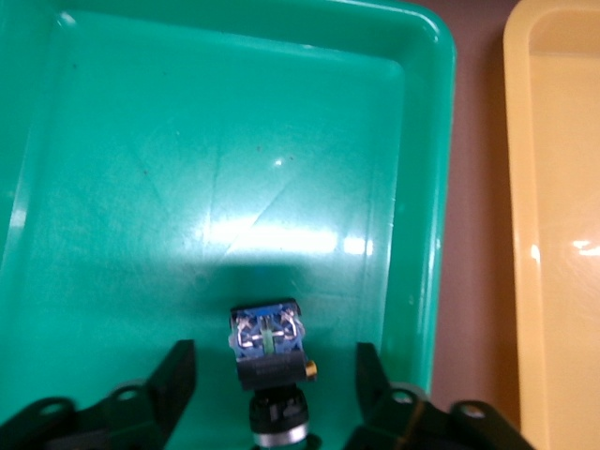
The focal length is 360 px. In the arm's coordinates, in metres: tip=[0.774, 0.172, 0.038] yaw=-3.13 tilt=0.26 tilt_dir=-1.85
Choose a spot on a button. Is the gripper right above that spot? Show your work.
Button: at (268, 341)
Spot straight below the gripper: (278, 354)
Offset right in the image ≈ -0.005 m
Offset up in the image ≈ 0.006 m
Image right, in the arm's axes = (cos(yaw), sin(yaw)) = (cos(-3.13), sin(-3.13)) = (-1.000, -0.012)
Image up, in the arm's axes = (-sin(yaw), cos(yaw)) = (0.012, -1.000)
Move = offset right × image right + offset up × image up = -0.005 × (-1.000, -0.012) + 0.006 × (0.012, -1.000) = (0.005, -0.006) m
Goal = tip + move = (0.774, 0.172) + (0.005, -0.006) = (0.779, 0.166) m
Length of the move = √(0.005² + (-0.006)²) = 0.008 m
Lined up (within 0.02 m)? 0.008 < 0.02, so yes
